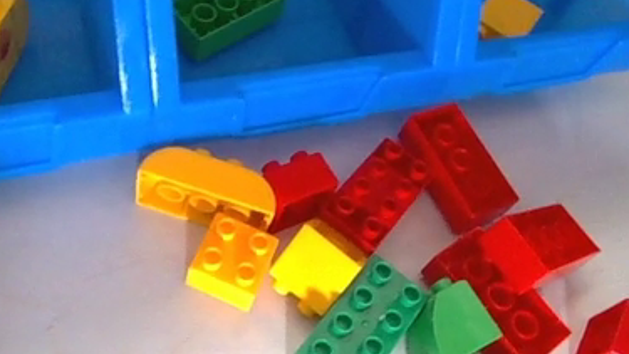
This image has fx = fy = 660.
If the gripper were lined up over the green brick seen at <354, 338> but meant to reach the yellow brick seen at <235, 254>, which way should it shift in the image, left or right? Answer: left
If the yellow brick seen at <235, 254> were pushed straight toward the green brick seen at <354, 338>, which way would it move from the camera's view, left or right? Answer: right
